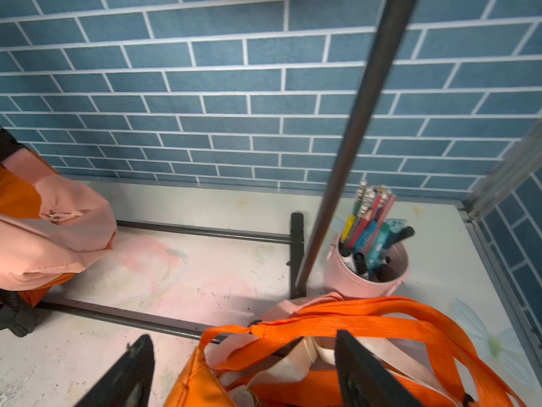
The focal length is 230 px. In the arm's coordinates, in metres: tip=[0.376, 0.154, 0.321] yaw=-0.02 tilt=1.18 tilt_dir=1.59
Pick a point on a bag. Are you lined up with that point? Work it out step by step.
Bag: pixel (240, 376)
Spot straight below the gripper: (258, 394)
Offset right in the picture: about -0.024 m
Offset up in the picture: about 0.020 m
Picture right, in the arm's axes = (cos(yaw), sin(yaw)) = (cos(-0.02), sin(-0.02)) = (1.000, -0.020)
Picture up, in the arm's axes = (-sin(yaw), cos(yaw)) = (0.020, 1.000)
Move = offset right * picture right + offset up * picture up = -0.024 * (1.000, -0.020) + 0.020 * (0.020, 1.000) = (-0.024, 0.020) m
Target = tip + move = (0.376, 0.154) + (-0.024, 0.020) = (0.352, 0.174) m
Length of the move = sqrt((-0.024)^2 + 0.020^2) = 0.031 m
Lined up (within 0.02 m)? 0.031 >= 0.02, so no
